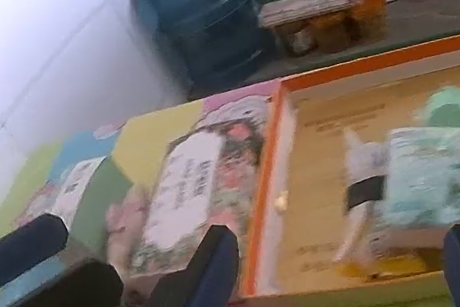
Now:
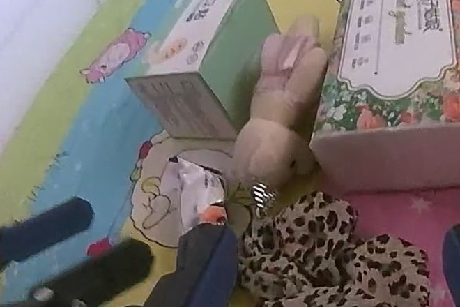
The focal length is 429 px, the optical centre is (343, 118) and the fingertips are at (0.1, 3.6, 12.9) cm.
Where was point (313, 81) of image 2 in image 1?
[136, 237]
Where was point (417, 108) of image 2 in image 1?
[178, 257]
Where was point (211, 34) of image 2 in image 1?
[76, 205]
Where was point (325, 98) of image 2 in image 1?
[135, 251]
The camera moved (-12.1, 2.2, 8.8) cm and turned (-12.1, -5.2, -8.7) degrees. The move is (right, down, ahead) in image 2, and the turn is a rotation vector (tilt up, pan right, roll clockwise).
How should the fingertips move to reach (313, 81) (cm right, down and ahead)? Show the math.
Same point in image 1: (136, 237)
Lens distortion: too large to triangulate
Estimated depth ≈ 22.6 cm
Right of the camera = (x - centre x) · depth / focal length = (313 - 343) · 22.6 / 429 = -1.6 cm
Down from the camera = (y - centre y) · depth / focal length = (81 - 118) · 22.6 / 429 = -1.9 cm
From the fingertips = (right, down, depth) - fingertips = (-1.6, -1.9, 22.6) - (0.1, 3.6, 12.9) = (-1.7, -5.5, 9.7) cm
Between the fingers? no
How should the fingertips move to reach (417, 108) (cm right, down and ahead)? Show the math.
Same point in image 1: (178, 257)
Lens distortion: too large to triangulate
Estimated depth ≈ 18.1 cm
Right of the camera = (x - centre x) · depth / focal length = (417 - 343) · 18.1 / 429 = 3.1 cm
Down from the camera = (y - centre y) · depth / focal length = (108 - 118) · 18.1 / 429 = -0.4 cm
From the fingertips = (right, down, depth) - fingertips = (3.1, -0.4, 18.1) - (0.1, 3.6, 12.9) = (3.0, -4.0, 5.2) cm
Between the fingers? no
